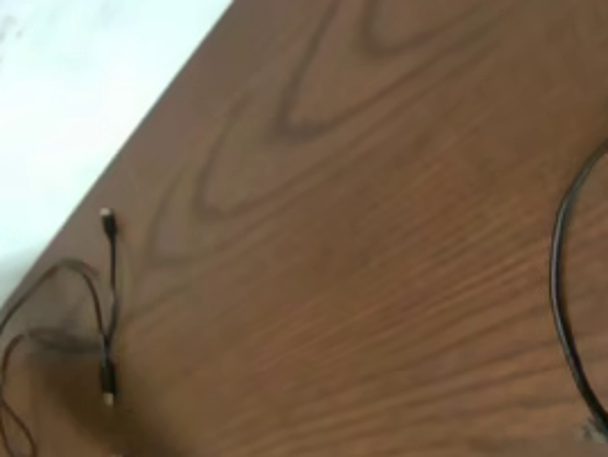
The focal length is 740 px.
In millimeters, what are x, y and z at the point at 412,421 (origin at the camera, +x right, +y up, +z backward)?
(66, -117, -435)

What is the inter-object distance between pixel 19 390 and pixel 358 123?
604 mm

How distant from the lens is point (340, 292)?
47.2 centimetres

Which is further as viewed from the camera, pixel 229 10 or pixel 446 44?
pixel 229 10

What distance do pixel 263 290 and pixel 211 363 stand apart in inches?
3.59

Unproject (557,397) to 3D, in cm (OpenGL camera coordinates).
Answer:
(13.0, -8.6, -36.4)

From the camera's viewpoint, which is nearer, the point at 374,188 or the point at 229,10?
the point at 374,188

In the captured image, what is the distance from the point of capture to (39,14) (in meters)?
0.48

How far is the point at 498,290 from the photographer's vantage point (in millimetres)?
385

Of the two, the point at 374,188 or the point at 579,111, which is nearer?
the point at 579,111

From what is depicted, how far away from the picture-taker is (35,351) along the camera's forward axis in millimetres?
823

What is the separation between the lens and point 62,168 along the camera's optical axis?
65.7cm

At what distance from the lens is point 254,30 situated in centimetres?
51.7

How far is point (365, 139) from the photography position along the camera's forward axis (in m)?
0.45

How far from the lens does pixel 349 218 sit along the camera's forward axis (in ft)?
1.52

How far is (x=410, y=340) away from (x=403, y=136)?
4.72 inches

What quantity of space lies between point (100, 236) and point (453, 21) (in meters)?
0.42
